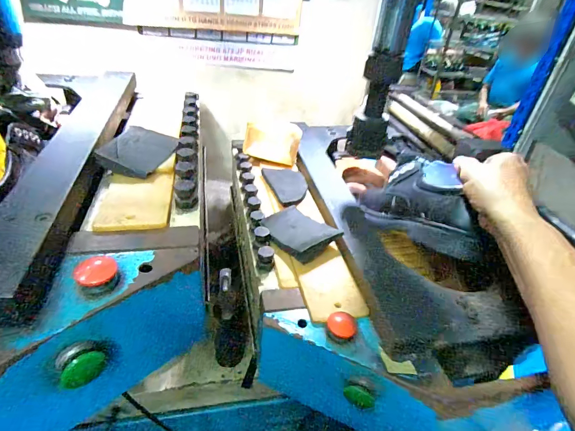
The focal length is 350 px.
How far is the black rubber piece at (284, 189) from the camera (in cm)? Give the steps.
Endpoints: (265, 182), (306, 182)
True size ≈ 7.2 cm
Size in the image = 306 - 265 = 41 px
Depth = focal length · true size / size in the image = 350 · 7.2 / 41 = 61.5 cm
